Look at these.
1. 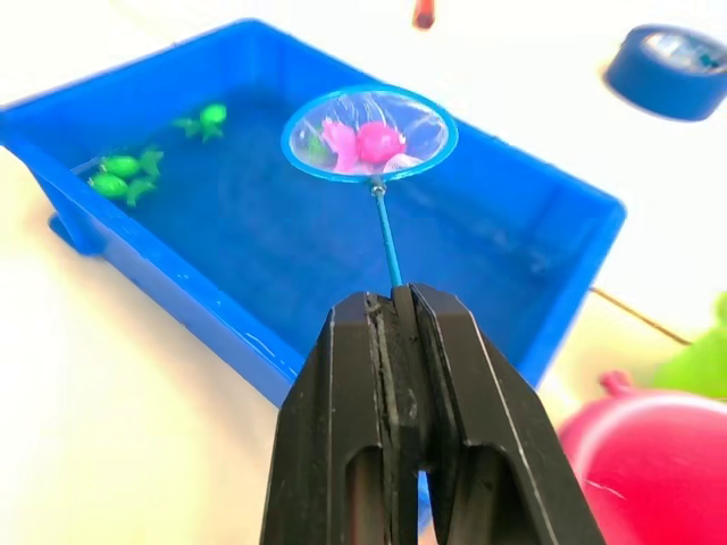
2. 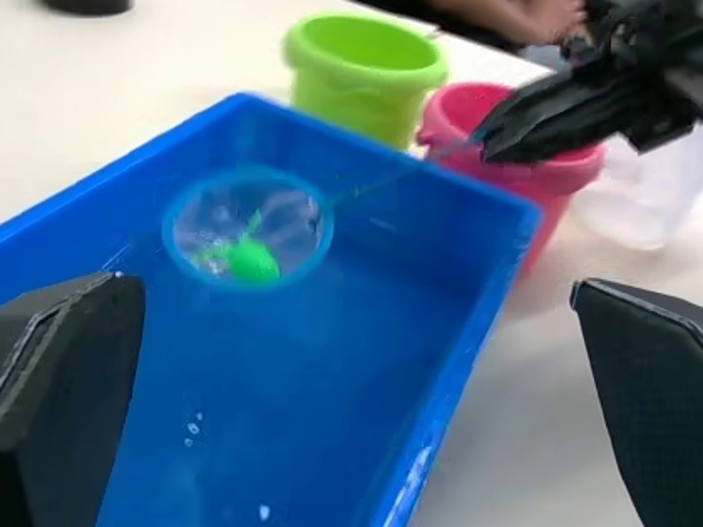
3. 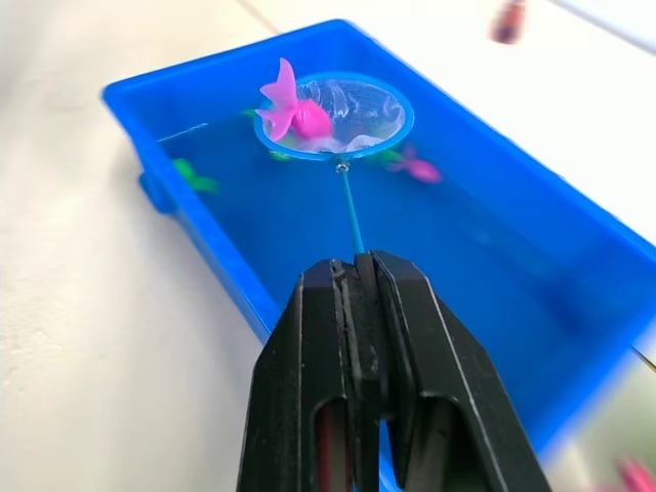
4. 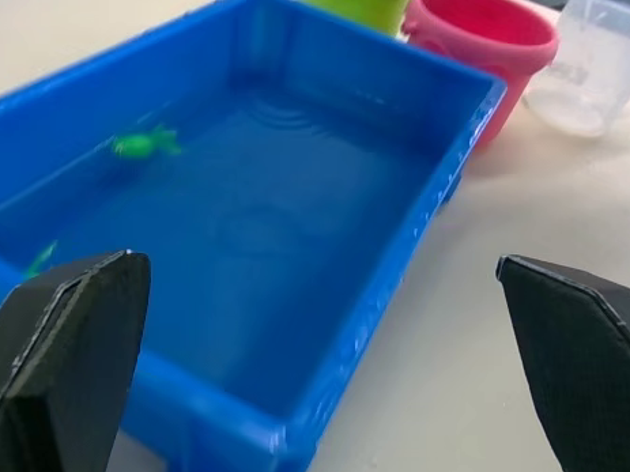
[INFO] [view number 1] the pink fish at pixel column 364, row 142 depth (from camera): 18.8 centimetres
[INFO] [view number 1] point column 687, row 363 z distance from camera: 23.8 centimetres
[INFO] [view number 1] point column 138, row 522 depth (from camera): 19.9 centimetres
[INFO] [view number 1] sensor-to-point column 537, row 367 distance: 18.8 centimetres
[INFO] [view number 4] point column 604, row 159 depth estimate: 42.2 centimetres
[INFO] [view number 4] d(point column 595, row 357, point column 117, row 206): 23.1 centimetres
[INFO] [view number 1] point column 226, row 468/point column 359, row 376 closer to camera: point column 359, row 376
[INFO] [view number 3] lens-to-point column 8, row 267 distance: 26.6 centimetres
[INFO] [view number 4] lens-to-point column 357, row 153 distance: 34.8 centimetres
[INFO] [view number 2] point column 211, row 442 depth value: 25.7 centimetres
